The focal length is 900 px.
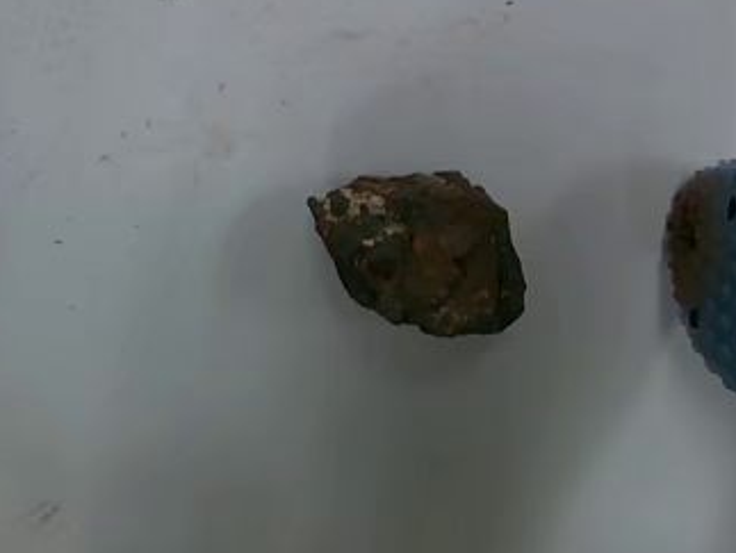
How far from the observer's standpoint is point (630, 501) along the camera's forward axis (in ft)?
0.455

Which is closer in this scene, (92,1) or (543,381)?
(92,1)

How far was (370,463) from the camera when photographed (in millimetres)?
132

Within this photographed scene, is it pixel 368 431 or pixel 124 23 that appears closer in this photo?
pixel 124 23

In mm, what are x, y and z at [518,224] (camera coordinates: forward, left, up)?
(121, -19, 7)

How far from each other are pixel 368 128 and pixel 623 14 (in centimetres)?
3.4

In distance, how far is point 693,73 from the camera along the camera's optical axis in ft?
0.379

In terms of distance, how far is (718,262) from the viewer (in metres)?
0.105

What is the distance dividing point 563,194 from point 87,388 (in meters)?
0.069

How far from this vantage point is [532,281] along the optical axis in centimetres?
12.4

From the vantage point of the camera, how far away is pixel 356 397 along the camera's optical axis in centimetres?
12.8

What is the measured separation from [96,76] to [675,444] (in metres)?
0.095

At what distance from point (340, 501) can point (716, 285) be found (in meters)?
0.060

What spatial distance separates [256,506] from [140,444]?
19 millimetres

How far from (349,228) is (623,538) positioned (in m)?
0.070

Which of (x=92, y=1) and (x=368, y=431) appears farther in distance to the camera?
(x=368, y=431)

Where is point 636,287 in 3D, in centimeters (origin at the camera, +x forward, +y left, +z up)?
(12.6, -3.5, -0.1)

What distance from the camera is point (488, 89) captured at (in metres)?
0.113

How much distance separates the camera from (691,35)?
11.4 cm

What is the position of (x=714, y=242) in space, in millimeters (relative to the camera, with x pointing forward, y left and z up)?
(106, -38, 4)

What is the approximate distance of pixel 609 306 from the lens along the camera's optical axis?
4.98 inches
